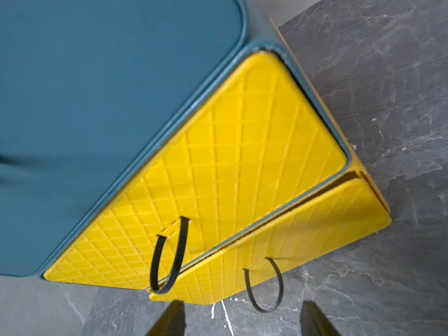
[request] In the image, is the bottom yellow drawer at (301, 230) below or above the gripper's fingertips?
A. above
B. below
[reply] A. above
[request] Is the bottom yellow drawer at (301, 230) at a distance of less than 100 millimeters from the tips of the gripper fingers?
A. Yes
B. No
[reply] A. Yes
